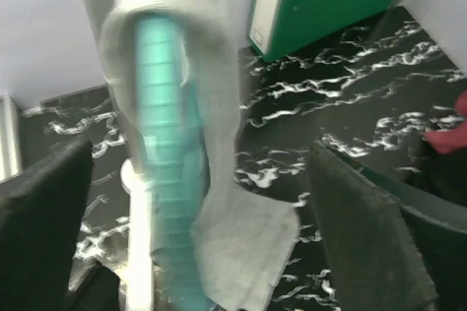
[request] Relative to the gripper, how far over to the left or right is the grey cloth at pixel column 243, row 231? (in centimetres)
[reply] right: 6.0 centimetres
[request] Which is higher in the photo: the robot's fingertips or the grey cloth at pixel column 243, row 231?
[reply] the robot's fingertips
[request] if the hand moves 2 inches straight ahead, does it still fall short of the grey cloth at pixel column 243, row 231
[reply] yes
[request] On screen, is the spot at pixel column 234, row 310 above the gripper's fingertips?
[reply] no
